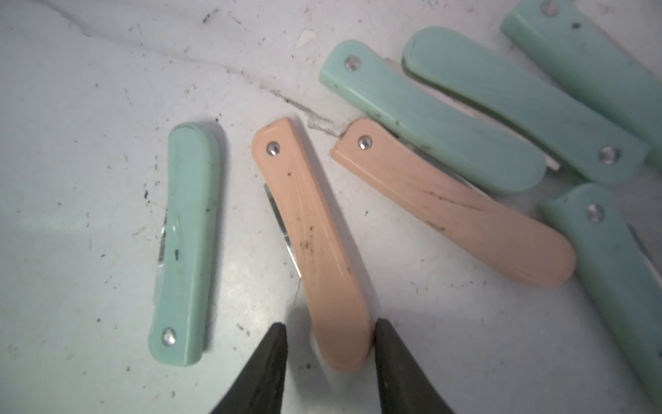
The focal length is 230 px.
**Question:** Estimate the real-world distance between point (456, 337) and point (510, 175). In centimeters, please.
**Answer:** 6.4 cm

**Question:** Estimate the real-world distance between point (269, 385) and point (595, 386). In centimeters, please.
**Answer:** 12.2 cm

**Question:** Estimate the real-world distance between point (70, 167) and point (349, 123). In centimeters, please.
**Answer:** 14.1 cm

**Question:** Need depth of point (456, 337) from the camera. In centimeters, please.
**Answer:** 9.5 cm

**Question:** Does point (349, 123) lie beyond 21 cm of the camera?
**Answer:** no

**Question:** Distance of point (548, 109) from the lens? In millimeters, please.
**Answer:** 91 mm

